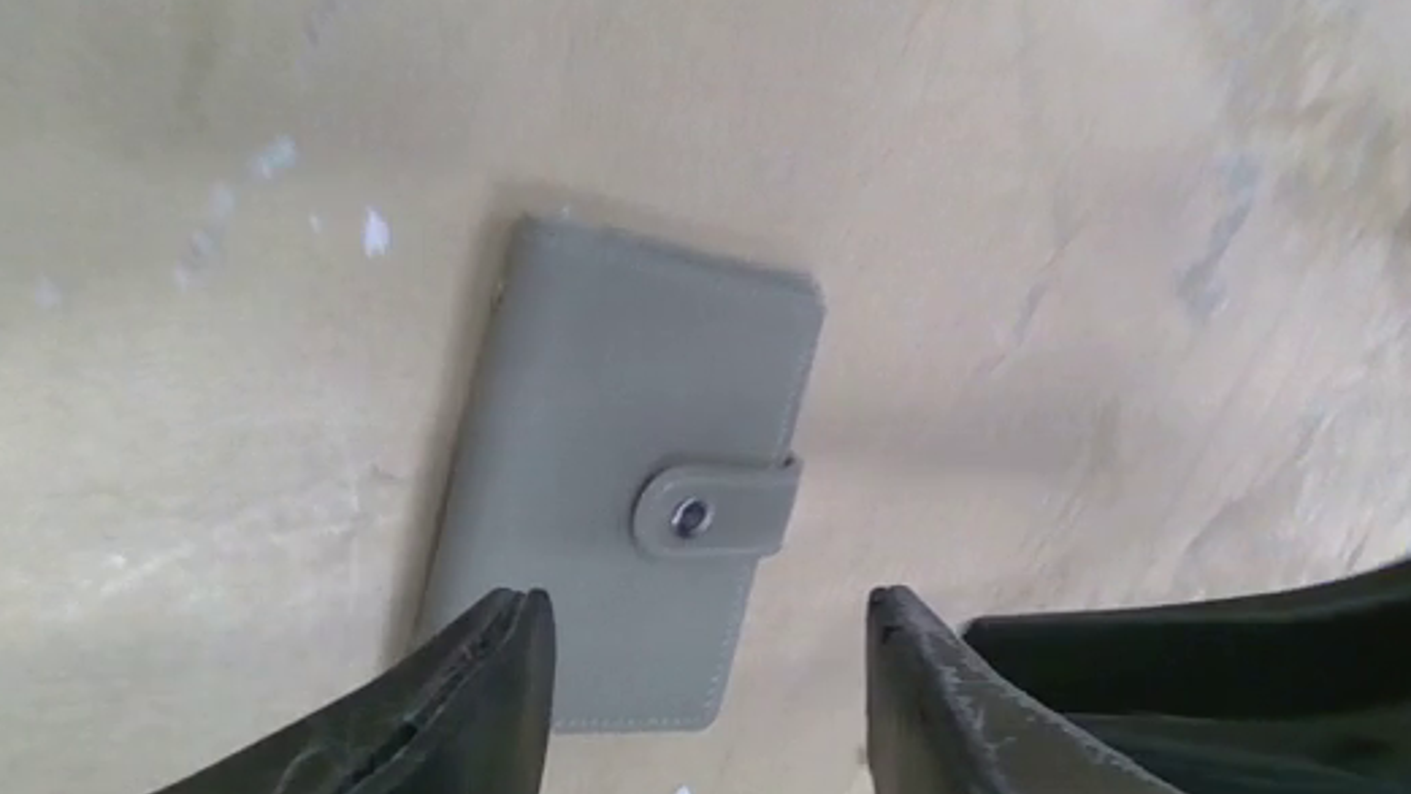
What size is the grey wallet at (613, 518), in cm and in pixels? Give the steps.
Physical size ≈ 10.8 cm
Endpoints: (563, 730), (678, 248)
Size in pixels = √((678 - 563)² + (730 - 248)²) = 496 px
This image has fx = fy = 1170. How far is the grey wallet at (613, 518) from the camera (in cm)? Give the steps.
Distance = focal length · physical size / size in pixels = 1170 · 10.8 / 496 = 25.5 cm
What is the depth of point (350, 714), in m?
0.10
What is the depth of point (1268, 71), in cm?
36.9
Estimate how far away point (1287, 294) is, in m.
0.41
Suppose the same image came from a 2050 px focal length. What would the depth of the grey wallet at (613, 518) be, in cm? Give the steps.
Distance = focal length · physical size / size in pixels = 2050 · 10.8 / 496 = 44.6 cm
